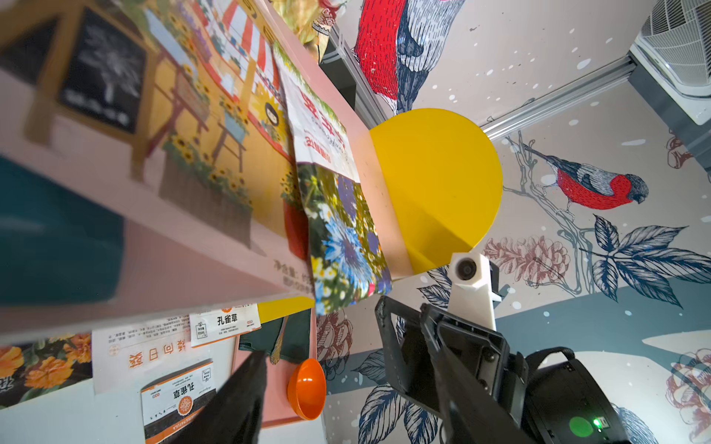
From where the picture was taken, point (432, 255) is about 30 centimeters away.
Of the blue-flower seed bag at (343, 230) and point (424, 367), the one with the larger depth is point (424, 367).
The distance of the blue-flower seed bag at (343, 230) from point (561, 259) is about 64 centimeters.
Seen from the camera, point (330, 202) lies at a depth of 14 centimeters.
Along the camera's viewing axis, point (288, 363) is 61 centimeters out.
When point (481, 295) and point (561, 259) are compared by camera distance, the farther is point (561, 259).
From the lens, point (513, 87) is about 58 centimeters away.
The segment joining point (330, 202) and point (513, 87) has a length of 64 centimeters.
